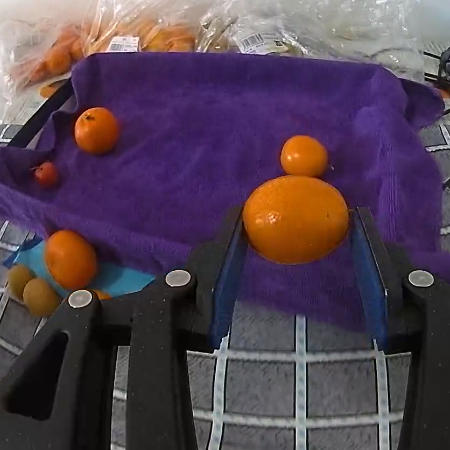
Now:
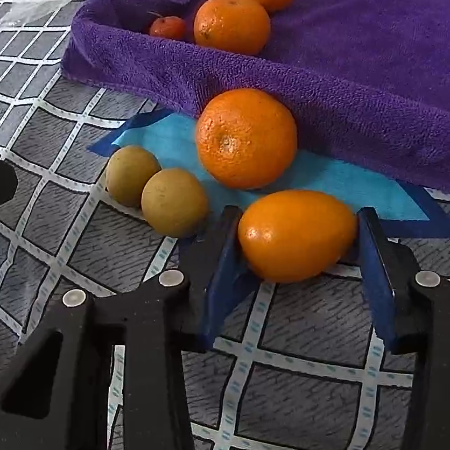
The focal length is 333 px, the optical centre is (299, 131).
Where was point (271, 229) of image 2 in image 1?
hidden
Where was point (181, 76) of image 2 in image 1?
[37, 219]
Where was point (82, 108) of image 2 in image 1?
out of view
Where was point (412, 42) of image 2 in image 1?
[196, 165]
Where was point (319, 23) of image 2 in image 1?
[133, 159]
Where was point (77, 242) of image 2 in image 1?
out of view
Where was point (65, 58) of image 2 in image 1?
out of view
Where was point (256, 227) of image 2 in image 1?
hidden
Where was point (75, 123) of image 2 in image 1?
out of view
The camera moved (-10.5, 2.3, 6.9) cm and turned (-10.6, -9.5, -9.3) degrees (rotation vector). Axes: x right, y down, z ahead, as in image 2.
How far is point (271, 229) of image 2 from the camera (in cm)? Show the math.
In image 1: hidden, so can't triangulate
Estimated depth ≈ 9.8 cm
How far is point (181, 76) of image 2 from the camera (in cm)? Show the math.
In image 1: (37, 219)
Lens distortion: too large to triangulate
Estimated depth ≈ 14.1 cm
